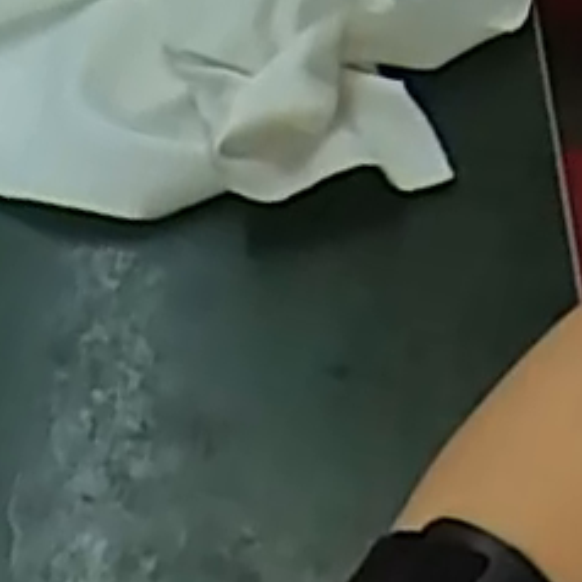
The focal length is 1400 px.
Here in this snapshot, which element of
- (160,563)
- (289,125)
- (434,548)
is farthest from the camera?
(289,125)

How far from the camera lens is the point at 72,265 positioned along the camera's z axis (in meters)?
0.49

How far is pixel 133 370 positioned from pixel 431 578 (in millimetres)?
157

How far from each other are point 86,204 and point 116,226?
13 mm

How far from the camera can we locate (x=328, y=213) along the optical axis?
482 mm

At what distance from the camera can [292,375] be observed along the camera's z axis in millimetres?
463

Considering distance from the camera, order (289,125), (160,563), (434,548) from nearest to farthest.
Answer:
(434,548) < (160,563) < (289,125)

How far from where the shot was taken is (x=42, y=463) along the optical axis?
0.45 m

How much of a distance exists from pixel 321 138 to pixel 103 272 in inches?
3.50

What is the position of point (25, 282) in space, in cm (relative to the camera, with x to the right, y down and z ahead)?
(-9.4, -0.3, 49.5)

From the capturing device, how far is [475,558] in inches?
13.23

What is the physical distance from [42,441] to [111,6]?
189 mm

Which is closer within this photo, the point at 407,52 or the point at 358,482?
the point at 358,482

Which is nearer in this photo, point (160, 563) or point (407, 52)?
point (160, 563)

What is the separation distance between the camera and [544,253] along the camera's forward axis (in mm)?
477

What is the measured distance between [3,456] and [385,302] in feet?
0.45

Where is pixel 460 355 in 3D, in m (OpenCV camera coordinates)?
(0.056, 0.021, 0.467)

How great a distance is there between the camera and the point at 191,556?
42.1 cm

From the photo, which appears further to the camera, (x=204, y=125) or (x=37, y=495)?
(x=204, y=125)

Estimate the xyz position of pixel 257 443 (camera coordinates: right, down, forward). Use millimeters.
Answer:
(-11, 48, 446)

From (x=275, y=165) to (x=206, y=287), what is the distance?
4.8 cm

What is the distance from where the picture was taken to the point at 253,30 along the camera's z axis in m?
0.50

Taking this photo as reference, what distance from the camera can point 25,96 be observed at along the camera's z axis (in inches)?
20.71
